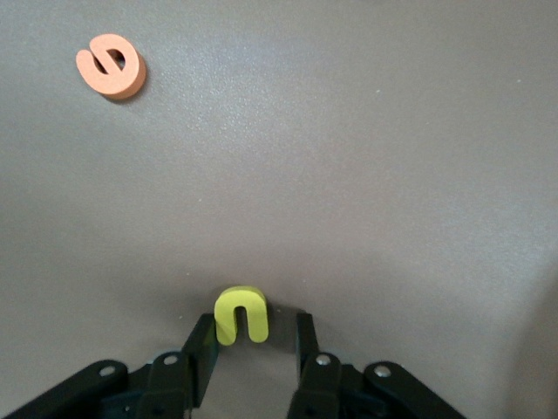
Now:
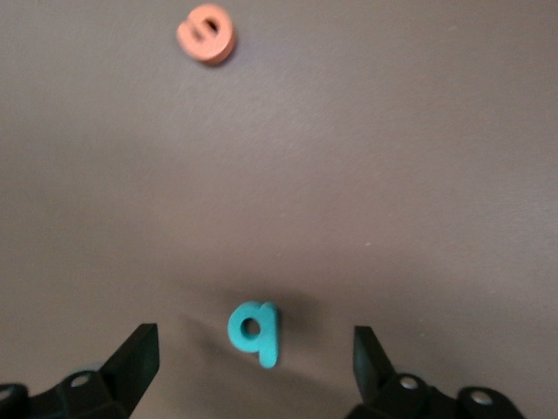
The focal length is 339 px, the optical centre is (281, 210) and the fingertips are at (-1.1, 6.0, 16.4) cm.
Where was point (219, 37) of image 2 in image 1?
[126, 70]
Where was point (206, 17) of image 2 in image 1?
[109, 48]
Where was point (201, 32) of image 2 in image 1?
[105, 64]
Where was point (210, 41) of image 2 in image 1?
[116, 74]
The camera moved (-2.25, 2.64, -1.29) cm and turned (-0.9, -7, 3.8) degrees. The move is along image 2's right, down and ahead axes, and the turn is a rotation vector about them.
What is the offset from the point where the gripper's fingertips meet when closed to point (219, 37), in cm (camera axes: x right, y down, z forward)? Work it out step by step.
Match in image 1: (126, 70)
Lens distortion: small
With the camera's turn undone = (126, 70) rotated by (0.9, 7, -3.8) degrees = (164, 79)
Parallax in x = 164 - 219 = -55 px
Pixels from centre = 164 - 281 = -117 px
Depth = (focal length * move right - pixels from centre * move ahead) / parallax = (339 * (-2.25) - (-117) * (-1.29)) / (-55) = (-762.75 - 150.93) / (-55) = -913.68 / (-55) = 16.6 cm
Right of the camera = (x - centre x) * depth / focal length = (219 - 281) * 16.6 / 339 = -3.0 cm
Down from the camera = (y - centre y) * depth / focal length = (37 - 210) * 16.6 / 339 = -8.5 cm
From the fingertips = (right, down, depth) - fingertips = (-3.0, -8.5, 16.6) - (-1.1, 6.0, 16.4) = (-1.9, -14.5, 0.2) cm
Between the fingers? no
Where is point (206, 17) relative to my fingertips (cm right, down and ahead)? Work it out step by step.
Match in image 1: (109, 48)
Lens distortion: small
With the camera's turn undone = (109, 48) rotated by (0.9, 7, -3.8) degrees = (147, 60)
Parallax in x = 147 - 206 = -59 px
Pixels from centre = 147 - 281 = -134 px
Depth = (focal length * move right - pixels from centre * move ahead) / parallax = (339 * (-2.25) - (-134) * (-1.29)) / (-59) = (-762.75 - 172.86) / (-59) = -935.61 / (-59) = 15.9 cm
Right of the camera ~ -3.6 cm
Down from the camera ~ -9.2 cm
From the fingertips = (right, down, depth) - fingertips = (-3.6, -9.2, 15.9) - (-1.1, 6.0, 16.4) = (-2.5, -15.2, -0.5) cm
Between the fingers? no
